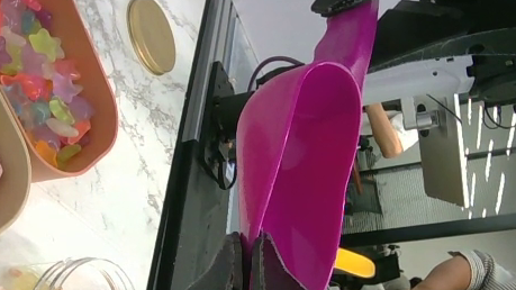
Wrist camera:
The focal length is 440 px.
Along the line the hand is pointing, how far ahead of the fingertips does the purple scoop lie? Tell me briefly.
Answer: 3.6 cm from the fingertips.
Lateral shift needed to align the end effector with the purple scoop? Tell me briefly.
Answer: About 1.8 cm to the right.
